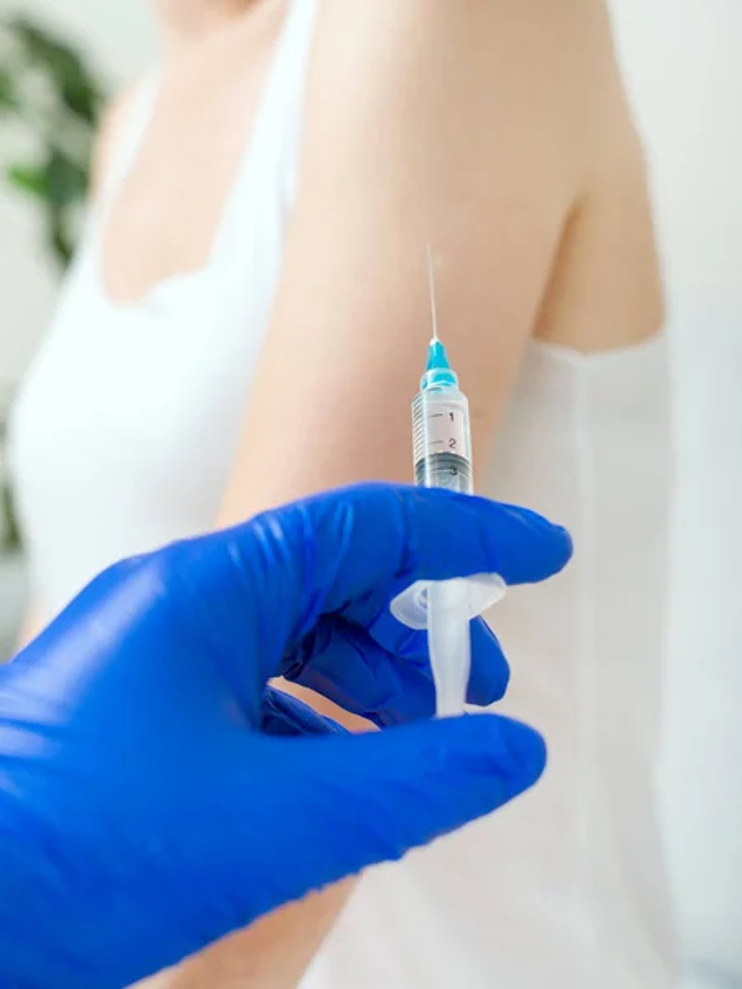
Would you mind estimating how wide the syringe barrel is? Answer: 0.013 m
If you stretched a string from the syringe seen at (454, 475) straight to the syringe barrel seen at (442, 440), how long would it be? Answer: 0.009 m
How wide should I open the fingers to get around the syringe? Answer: 0.022 m
